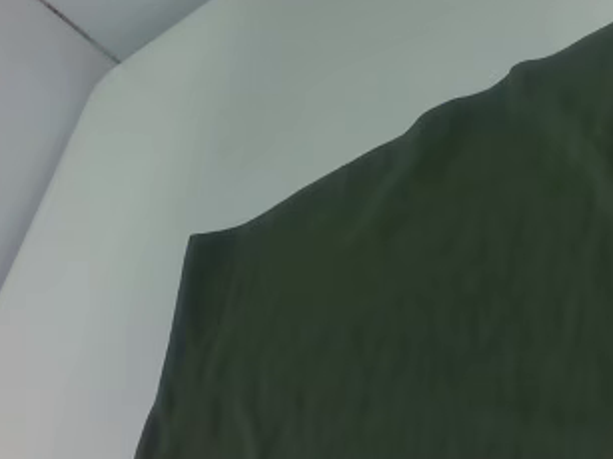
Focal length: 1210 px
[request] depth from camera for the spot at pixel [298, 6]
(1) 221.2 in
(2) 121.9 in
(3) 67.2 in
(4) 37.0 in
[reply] 4
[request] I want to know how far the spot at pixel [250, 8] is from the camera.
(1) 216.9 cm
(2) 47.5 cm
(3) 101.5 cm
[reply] 3
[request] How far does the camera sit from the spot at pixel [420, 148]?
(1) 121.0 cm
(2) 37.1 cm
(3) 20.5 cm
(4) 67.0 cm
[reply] 4
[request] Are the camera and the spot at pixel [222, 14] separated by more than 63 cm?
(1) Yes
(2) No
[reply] 1
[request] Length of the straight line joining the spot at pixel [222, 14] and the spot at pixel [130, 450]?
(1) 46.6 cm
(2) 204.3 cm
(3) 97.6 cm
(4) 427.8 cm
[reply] 1
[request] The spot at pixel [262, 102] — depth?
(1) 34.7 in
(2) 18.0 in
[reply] 1
